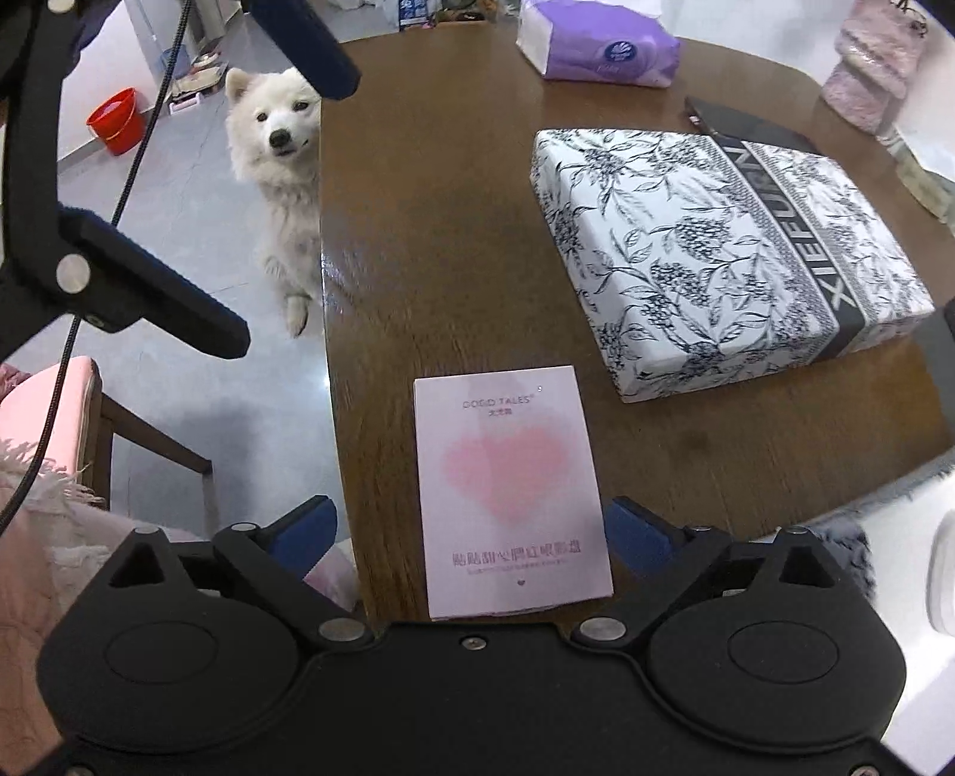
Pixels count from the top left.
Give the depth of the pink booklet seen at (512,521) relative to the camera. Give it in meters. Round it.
That's 0.15 m.

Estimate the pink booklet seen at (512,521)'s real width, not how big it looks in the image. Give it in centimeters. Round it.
Maybe 6 cm.

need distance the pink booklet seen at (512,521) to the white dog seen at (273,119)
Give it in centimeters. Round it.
roughly 62 cm

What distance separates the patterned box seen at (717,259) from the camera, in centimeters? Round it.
19 cm from the camera.

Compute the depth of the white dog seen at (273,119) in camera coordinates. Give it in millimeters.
Roughly 500 mm.

